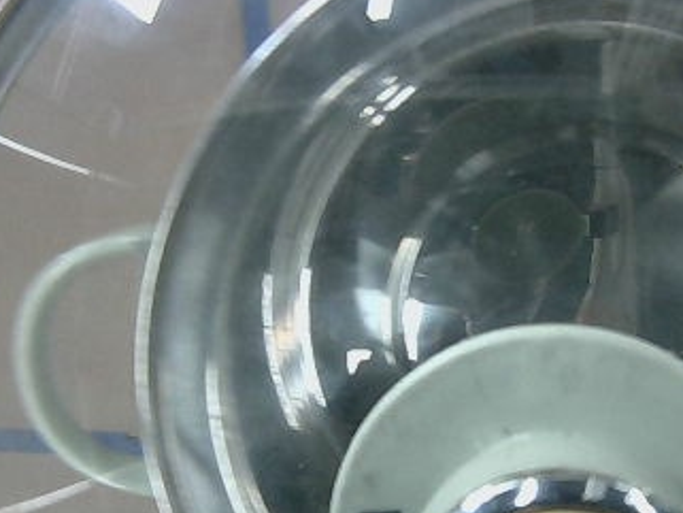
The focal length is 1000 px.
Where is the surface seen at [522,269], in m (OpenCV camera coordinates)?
(0.057, 0.004, 0.314)

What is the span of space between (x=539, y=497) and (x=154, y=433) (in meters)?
0.162

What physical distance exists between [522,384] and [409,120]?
0.533 ft

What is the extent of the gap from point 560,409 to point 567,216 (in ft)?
0.535

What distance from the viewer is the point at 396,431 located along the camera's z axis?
175 mm

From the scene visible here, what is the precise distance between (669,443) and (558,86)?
0.535 ft

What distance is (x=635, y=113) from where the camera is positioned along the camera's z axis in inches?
11.70

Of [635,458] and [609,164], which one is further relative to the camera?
[609,164]

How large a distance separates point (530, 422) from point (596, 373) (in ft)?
0.048

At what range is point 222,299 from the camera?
307mm

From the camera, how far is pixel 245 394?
1.013ft

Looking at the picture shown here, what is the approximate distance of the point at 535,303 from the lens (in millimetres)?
308

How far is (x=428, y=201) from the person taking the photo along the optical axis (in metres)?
0.319

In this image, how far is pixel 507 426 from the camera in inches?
6.37

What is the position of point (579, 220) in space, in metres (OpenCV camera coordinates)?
(0.076, -0.012, 0.314)

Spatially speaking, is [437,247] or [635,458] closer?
[635,458]

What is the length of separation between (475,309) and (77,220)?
19.7 cm

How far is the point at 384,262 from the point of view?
32.1 cm

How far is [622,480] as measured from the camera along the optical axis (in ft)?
0.470

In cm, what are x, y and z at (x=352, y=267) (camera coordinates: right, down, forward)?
(0.4, 0.3, 32.1)
